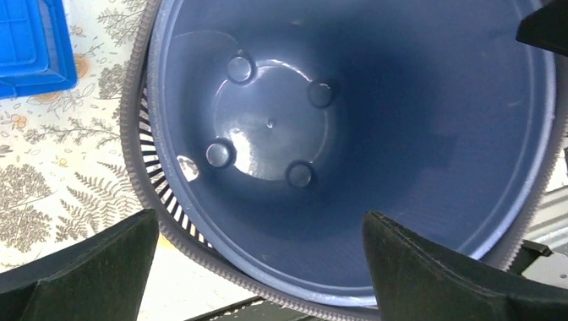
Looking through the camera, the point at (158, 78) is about 17.8 cm away.
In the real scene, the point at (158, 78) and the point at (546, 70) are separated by 23.7 cm, point to point.
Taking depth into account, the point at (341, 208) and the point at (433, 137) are 12.7 cm apart.
